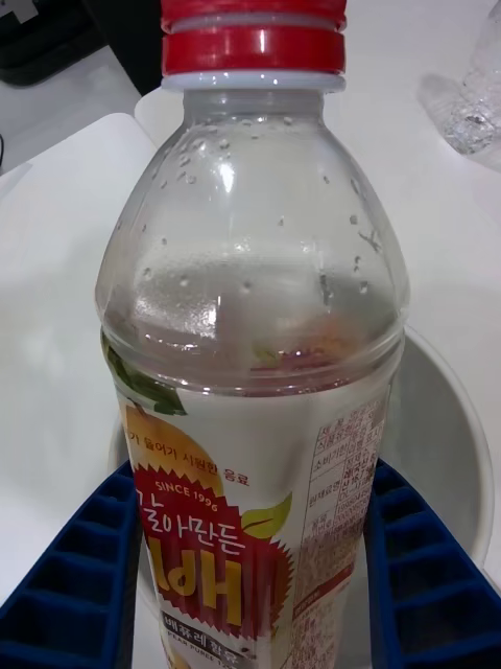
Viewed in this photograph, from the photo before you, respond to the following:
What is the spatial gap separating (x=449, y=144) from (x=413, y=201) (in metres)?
0.101

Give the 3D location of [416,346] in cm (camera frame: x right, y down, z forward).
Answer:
(9.7, 0.5, 23.2)

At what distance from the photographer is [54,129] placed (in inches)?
69.03

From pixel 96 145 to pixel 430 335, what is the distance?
1.790 ft

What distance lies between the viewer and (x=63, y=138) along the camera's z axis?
1.730 meters

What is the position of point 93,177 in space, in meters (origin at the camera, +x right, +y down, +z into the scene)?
(-0.224, -0.236, 0.599)

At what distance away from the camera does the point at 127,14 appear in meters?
0.816

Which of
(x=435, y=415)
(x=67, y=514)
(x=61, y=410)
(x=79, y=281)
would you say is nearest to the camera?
(x=435, y=415)

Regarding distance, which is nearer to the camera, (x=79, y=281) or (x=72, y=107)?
(x=79, y=281)

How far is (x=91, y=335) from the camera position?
0.516 metres

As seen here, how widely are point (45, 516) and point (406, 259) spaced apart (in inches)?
20.17

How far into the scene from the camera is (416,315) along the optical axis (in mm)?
476

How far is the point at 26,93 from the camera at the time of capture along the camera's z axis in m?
1.853

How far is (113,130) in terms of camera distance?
625 millimetres

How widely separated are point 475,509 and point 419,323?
0.996 ft

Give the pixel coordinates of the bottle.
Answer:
[251,344]

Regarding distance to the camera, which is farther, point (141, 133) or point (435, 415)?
point (141, 133)

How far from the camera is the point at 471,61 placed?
22.72 inches
